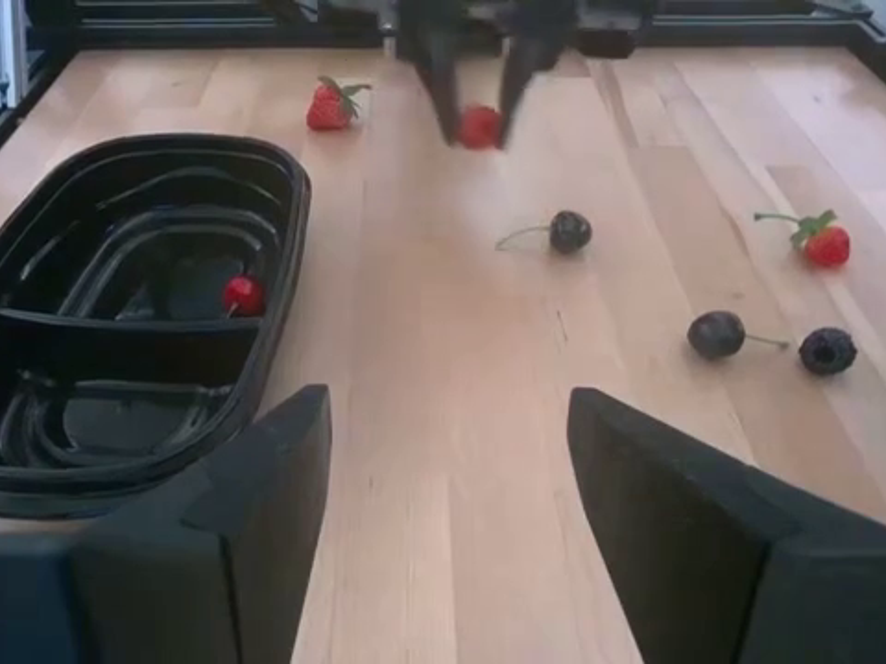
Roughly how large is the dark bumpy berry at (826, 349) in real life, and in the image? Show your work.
Real size ~ 2.3 cm
Edge pixels: (819, 331), (837, 374)
Size in the image = sqrt((837 - 819)**2 + (374 - 331)**2) = 47 px
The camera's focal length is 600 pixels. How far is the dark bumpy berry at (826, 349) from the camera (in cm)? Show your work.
Depth = focal length * real size / size in the image = 600 * 2.3 / 47 = 29.4 cm
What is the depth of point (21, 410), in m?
0.279
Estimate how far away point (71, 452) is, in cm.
27.0
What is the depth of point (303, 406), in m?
0.098
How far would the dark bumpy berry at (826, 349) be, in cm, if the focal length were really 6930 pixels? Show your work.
Depth = focal length * real size / size in the image = 6930 * 2.3 / 47 = 339.1 cm
